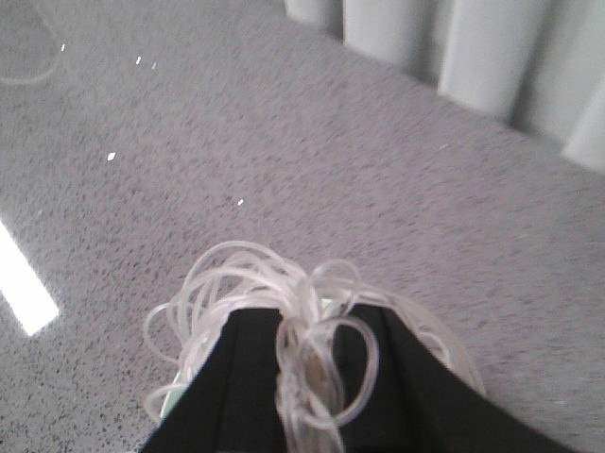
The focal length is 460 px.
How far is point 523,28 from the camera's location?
1.307 feet

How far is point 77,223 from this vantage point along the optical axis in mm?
440

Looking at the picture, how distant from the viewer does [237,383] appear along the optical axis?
8.0 cm

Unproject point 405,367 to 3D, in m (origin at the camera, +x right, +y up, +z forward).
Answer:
(0.019, -0.027, 0.084)

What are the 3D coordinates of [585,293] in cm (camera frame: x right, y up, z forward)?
(21.3, -5.8, 35.0)

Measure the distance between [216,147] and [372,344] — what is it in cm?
41.0

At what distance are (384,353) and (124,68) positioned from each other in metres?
0.570

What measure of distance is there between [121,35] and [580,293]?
0.593 meters

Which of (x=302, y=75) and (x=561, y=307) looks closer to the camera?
(x=561, y=307)

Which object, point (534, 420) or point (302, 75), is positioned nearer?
point (534, 420)

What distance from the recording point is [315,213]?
1.368 ft

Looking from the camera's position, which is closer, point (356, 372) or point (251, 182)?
point (356, 372)

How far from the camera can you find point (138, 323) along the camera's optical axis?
1.232 ft

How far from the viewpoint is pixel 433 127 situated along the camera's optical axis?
1.520ft

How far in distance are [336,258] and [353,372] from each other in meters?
0.298

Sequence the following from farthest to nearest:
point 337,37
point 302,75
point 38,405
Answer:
point 337,37 → point 302,75 → point 38,405

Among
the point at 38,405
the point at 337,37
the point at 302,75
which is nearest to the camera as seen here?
the point at 38,405

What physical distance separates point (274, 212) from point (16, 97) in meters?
0.369

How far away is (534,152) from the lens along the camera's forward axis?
433 mm

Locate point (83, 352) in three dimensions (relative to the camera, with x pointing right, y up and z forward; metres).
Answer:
(-0.169, -0.107, 0.366)

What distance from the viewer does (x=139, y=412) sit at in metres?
0.336

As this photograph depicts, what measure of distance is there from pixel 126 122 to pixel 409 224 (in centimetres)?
32.6

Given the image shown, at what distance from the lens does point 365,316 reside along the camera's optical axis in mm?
103
